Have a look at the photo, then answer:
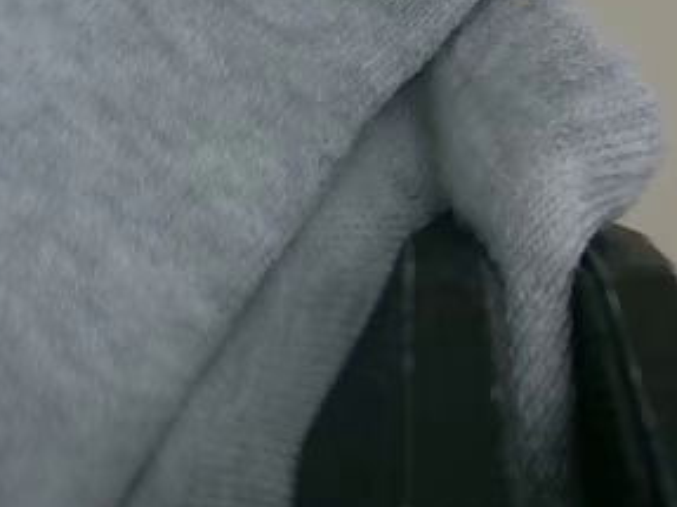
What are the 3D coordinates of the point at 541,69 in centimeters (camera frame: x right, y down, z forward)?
(1.9, -1.7, 8.5)

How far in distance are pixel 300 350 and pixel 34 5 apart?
0.138 ft

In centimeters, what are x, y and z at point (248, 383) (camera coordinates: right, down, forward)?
(-0.8, 1.2, 8.7)

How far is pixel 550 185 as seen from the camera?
3.08 inches

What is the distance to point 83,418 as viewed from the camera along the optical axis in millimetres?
82

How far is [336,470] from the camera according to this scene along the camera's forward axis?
0.208ft

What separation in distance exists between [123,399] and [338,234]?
0.03 metres

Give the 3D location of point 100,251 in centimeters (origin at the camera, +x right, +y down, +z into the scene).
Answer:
(-2.1, 0.0, 8.5)

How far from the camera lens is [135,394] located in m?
0.08

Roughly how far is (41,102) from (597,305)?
54 mm

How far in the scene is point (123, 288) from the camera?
0.277 feet

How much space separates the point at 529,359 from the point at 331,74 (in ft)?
0.11

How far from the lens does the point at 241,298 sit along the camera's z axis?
8.8 cm

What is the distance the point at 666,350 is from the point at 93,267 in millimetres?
49

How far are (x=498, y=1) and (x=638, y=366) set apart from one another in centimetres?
4.2

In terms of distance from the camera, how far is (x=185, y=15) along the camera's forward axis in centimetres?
9.1

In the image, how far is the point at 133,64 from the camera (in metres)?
0.09

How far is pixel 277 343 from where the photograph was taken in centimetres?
8.8
